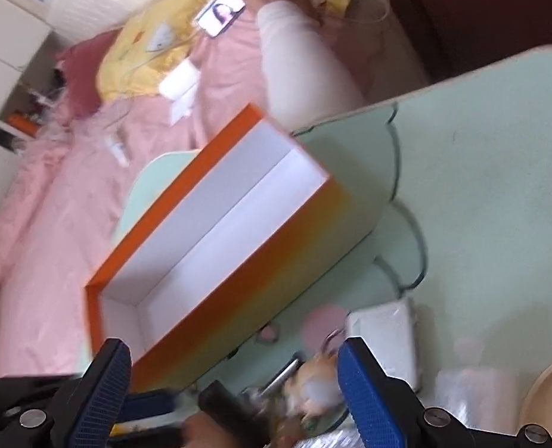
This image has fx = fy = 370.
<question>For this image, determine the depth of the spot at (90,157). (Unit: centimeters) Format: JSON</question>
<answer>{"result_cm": 111}</answer>
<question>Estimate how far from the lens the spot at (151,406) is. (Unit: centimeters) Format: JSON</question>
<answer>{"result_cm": 20}</answer>
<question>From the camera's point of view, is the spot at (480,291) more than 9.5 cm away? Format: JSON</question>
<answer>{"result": true}</answer>
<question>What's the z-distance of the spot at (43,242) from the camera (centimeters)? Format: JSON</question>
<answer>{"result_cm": 112}</answer>
